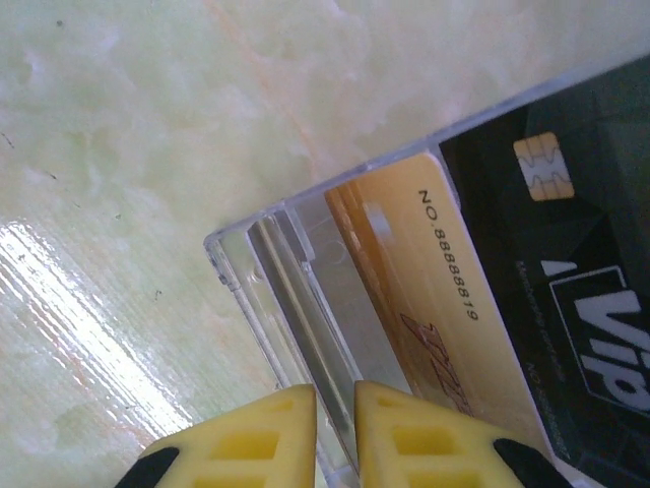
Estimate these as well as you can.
- Depth reading at the black card at (569, 202) (mm)? Roughly is fine. Just the number.
= 63
- So how far is the gold card at (428, 275) from the black card at (569, 202) (mm)? Roughly is fine. Just the number.
= 27
- Of the point at (427, 202) and the point at (294, 120), which one is farther from the camera?
= point at (294, 120)
